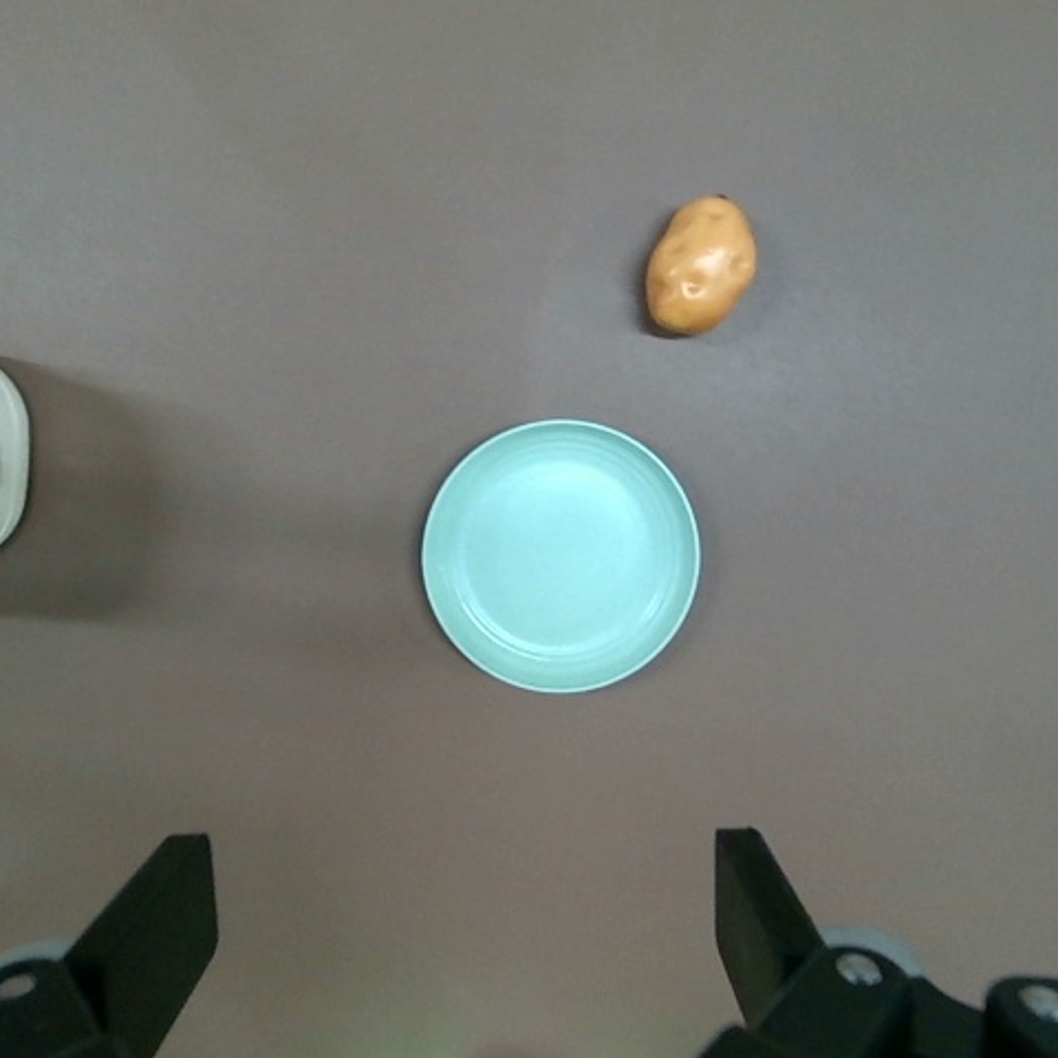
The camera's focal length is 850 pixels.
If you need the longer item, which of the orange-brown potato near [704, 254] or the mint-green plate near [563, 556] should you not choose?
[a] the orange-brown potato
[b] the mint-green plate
a

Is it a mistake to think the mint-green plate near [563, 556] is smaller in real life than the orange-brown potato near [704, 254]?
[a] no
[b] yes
b

